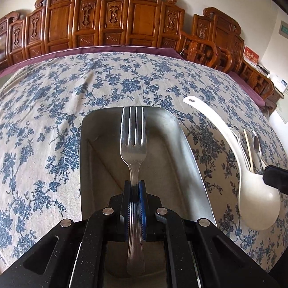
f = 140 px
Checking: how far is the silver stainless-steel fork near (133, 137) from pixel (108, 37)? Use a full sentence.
A string stretched from the silver stainless-steel fork near (133, 137) to pixel (108, 37) would measure 113.3 cm.
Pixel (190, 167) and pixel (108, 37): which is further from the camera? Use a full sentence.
As for pixel (190, 167) and pixel (108, 37), the farther away is pixel (108, 37).
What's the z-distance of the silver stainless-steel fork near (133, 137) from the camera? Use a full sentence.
In camera coordinates, the silver stainless-steel fork near (133, 137) has a depth of 15.2 cm.
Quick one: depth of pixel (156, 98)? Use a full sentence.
As far as I can tell, pixel (156, 98) is 29.0 cm from the camera.
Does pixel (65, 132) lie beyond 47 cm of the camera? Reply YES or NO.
NO.
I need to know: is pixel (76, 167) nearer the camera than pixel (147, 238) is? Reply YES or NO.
NO.
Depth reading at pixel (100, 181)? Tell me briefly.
The distance between the lens and pixel (100, 181) is 16.4 cm.
